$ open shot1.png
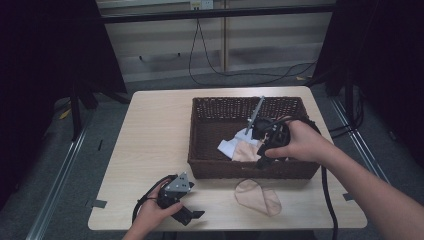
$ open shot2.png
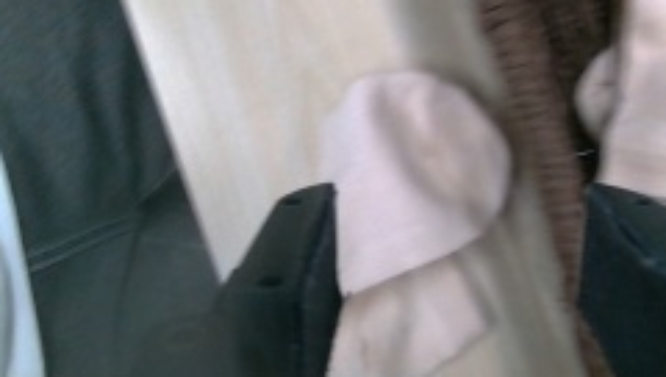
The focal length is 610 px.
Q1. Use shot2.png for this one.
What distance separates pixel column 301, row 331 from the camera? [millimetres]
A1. ~72 mm.

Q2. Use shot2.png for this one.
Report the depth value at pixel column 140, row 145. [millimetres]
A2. ~404 mm.

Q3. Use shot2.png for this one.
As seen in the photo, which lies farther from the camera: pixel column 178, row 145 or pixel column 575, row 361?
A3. Pixel column 178, row 145.

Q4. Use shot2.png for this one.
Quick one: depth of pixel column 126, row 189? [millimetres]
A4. ~407 mm.

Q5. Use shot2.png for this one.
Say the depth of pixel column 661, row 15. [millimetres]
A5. ~206 mm.

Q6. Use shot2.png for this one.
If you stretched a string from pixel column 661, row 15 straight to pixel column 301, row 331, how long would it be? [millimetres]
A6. ~198 mm.

